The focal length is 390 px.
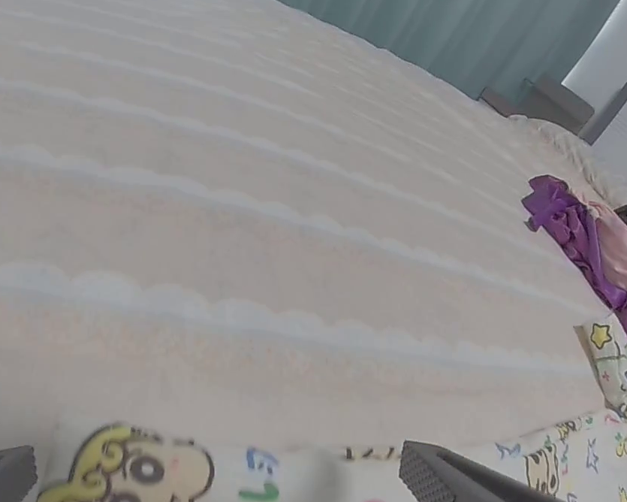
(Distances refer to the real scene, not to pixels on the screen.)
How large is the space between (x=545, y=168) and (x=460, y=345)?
95.1cm

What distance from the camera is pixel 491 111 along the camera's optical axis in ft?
4.140

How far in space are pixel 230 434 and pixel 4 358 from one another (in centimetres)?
8.0

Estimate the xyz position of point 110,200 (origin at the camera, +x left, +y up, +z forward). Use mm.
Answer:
(96, 25, 169)

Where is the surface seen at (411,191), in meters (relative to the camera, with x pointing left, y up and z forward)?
(-0.090, 0.053, 0.358)

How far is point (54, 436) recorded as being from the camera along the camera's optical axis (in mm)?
86

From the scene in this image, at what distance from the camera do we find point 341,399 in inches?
6.21

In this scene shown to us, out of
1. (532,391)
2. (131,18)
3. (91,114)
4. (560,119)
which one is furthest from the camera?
(560,119)

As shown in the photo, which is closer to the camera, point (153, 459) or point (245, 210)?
point (153, 459)

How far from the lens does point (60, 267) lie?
13.1cm

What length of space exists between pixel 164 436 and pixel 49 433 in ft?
0.115

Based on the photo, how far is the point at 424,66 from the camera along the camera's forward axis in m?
1.586

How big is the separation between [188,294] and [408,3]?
1580 mm

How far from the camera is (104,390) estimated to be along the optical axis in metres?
0.109

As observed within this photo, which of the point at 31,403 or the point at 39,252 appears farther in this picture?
the point at 39,252

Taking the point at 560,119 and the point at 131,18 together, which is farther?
the point at 560,119

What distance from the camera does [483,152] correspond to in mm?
672

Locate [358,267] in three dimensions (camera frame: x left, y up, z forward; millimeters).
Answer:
(-26, -10, 229)

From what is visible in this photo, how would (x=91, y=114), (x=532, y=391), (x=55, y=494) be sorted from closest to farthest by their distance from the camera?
(x=55, y=494) → (x=91, y=114) → (x=532, y=391)

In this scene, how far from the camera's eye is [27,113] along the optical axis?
0.183 m

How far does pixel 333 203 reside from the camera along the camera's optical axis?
0.268 meters

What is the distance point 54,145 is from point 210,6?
522mm

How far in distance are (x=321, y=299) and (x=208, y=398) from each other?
3.26 inches
